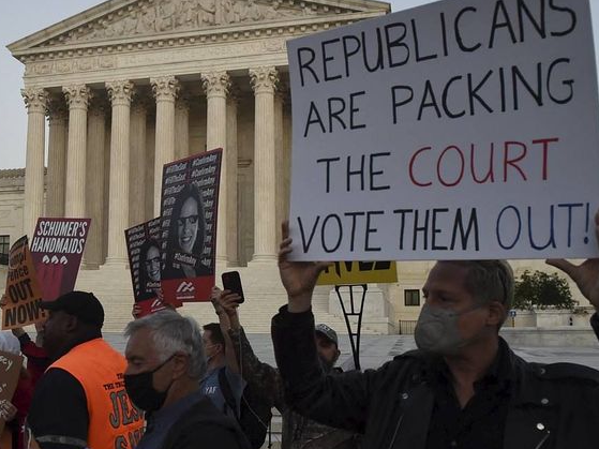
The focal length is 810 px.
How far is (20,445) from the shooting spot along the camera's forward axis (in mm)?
4550

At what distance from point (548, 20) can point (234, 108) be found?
134 feet

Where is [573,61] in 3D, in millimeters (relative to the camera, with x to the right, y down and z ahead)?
(847, -507, 2651)

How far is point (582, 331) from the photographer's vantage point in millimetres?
24355

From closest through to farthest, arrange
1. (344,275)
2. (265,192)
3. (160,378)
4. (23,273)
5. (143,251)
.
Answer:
(160,378) < (344,275) < (23,273) < (143,251) < (265,192)

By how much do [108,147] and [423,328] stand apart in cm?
4402

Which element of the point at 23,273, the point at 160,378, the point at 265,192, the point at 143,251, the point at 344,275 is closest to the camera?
the point at 160,378

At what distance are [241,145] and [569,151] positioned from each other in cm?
4314

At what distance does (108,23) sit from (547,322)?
2650cm

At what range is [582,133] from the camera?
2608 millimetres

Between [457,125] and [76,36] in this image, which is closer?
[457,125]

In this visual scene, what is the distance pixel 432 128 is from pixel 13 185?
5761 centimetres

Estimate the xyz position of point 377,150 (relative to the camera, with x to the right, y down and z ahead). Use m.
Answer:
(0.28, -0.26, 2.96)

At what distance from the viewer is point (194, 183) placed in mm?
8102

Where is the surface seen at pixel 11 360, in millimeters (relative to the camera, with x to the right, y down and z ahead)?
(-1646, 780, 4482)

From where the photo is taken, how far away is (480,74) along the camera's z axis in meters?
2.83

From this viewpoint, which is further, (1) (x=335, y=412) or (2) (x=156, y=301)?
(2) (x=156, y=301)

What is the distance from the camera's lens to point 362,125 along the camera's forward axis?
3.01 metres

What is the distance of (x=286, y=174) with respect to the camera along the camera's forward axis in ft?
148

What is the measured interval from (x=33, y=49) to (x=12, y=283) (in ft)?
126

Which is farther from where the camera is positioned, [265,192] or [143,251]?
[265,192]

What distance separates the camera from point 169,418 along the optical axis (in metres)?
2.63

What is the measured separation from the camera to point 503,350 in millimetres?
2653
